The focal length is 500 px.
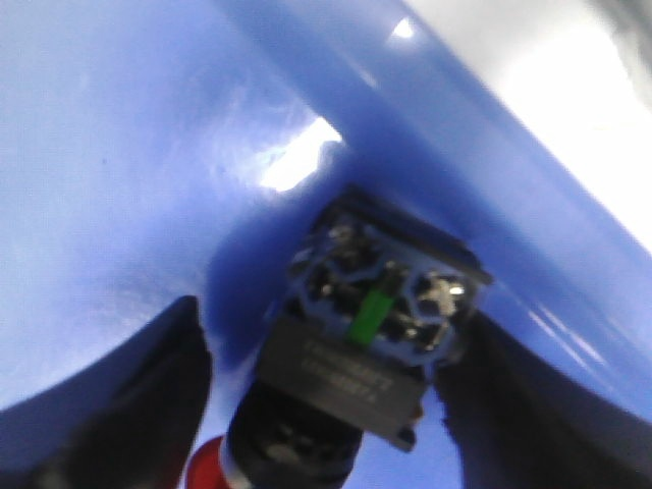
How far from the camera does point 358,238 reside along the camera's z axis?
0.10 m

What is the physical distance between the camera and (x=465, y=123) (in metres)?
0.11

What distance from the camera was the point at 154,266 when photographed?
13.0cm

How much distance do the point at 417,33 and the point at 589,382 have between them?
97 millimetres

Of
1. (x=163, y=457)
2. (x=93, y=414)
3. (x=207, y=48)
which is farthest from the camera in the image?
(x=207, y=48)

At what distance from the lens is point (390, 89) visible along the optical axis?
104 millimetres

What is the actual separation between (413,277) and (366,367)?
2.0cm

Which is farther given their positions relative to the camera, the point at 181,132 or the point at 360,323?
the point at 181,132

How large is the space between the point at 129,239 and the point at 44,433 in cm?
7.0

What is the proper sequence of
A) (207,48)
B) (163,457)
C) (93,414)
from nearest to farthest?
(93,414)
(163,457)
(207,48)

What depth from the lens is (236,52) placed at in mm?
116

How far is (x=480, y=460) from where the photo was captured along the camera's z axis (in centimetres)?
9.7

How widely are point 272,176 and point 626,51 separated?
0.277ft

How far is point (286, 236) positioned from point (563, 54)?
76 millimetres

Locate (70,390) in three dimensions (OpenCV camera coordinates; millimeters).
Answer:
(-38, 25, 75)

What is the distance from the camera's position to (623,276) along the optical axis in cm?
11.2

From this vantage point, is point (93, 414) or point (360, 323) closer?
point (93, 414)

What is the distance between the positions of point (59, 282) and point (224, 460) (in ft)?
0.21

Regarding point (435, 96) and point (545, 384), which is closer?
point (545, 384)

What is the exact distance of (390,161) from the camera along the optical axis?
0.11 metres

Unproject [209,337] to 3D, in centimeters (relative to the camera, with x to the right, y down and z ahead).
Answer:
(-3.1, 3.1, 13.3)

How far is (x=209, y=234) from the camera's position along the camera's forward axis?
127 millimetres

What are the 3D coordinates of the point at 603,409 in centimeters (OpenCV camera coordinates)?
(4.1, 2.8, 7.5)
